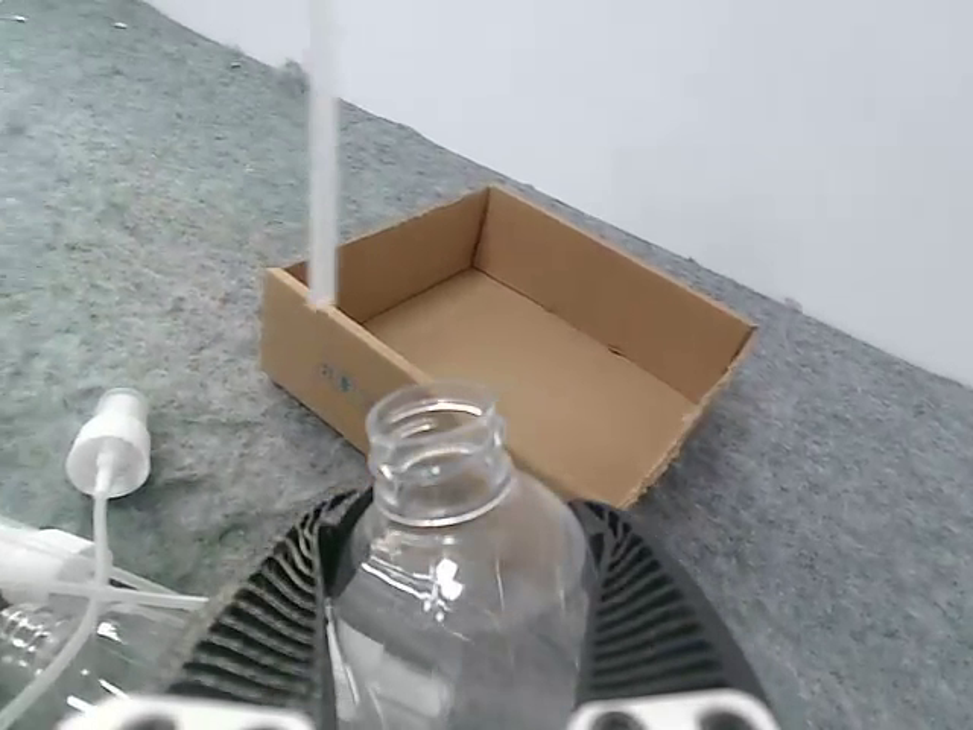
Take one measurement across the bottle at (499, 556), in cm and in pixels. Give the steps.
Physical span: about 3.9 cm
Edge pixels: (342, 556), (587, 556)
Span in the image = 587 - 342 = 245 px
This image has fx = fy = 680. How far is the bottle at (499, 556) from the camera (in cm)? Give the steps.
Depth = focal length * physical span / span in the image = 680 * 3.9 / 245 = 10.8 cm
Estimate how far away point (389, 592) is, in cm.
10.3
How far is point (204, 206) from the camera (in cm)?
38.3
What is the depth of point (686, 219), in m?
0.461
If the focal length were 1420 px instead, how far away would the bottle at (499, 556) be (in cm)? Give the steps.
Depth = focal length * physical span / span in the image = 1420 * 3.9 / 245 = 22.6 cm
